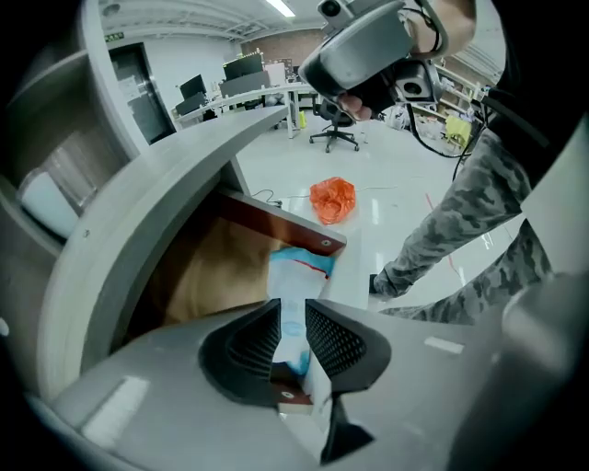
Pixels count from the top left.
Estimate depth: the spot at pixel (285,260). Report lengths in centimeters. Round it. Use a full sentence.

In this image, the depth of the spot at pixel (285,260) is roughly 17 cm.

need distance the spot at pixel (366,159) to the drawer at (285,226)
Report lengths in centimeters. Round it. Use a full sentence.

The direct distance between the spot at pixel (366,159) and the drawer at (285,226) works out to 172 cm.

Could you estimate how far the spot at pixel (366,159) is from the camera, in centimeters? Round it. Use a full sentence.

Looking through the camera, the spot at pixel (366,159) is about 140 cm away.

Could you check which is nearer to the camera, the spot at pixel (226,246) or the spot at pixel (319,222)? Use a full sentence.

Weighing the spot at pixel (226,246) against the spot at pixel (319,222) for camera distance, the nearer is the spot at pixel (226,246).

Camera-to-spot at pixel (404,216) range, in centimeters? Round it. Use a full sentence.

The spot at pixel (404,216) sits 90 cm from the camera.

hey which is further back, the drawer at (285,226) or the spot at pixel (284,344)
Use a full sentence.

Between the drawer at (285,226) and the spot at pixel (284,344), the greater distance from the camera belongs to the drawer at (285,226).

